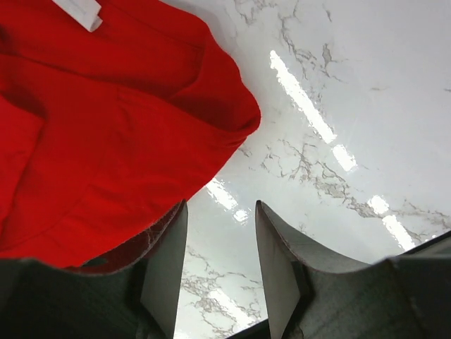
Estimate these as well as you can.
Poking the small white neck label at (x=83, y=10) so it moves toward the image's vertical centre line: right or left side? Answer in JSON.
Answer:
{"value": "left"}
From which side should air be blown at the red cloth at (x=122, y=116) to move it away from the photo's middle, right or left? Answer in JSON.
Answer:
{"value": "right"}
